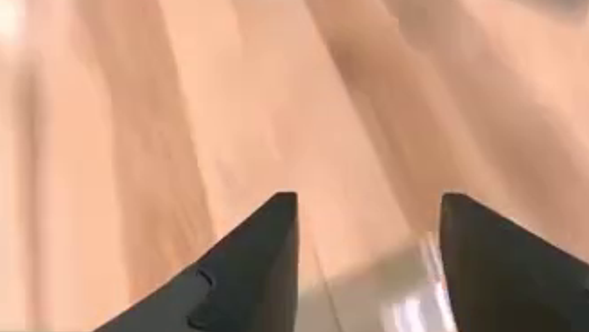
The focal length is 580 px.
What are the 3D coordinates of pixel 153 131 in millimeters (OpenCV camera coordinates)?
(-81, -20, 339)

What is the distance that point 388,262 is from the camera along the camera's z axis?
0.851 ft

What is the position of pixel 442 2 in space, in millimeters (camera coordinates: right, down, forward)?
(86, -95, 327)

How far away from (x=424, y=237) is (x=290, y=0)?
7.19 inches

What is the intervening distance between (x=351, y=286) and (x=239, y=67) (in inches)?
6.02

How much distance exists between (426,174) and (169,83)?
0.556 ft

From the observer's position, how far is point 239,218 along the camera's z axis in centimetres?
29.3

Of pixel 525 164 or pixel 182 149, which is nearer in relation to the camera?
pixel 525 164

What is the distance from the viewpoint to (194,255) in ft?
0.95

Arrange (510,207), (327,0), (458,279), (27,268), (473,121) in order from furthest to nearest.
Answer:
(327,0), (27,268), (473,121), (510,207), (458,279)

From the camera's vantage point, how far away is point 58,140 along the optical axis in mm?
356

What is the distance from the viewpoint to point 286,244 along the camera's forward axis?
0.09 metres

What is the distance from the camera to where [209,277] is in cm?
7.3

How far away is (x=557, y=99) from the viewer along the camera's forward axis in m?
0.28

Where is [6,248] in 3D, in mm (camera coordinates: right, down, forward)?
(-157, 44, 325)

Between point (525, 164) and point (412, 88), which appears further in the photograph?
point (412, 88)

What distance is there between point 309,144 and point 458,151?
76mm

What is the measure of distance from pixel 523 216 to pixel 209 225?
0.15 m

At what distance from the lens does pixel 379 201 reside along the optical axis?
10.85 inches

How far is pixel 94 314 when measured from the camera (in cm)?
28.9

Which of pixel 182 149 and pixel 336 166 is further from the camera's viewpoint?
pixel 182 149

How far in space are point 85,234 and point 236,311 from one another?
272 millimetres

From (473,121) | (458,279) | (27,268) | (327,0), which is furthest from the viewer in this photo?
(327,0)
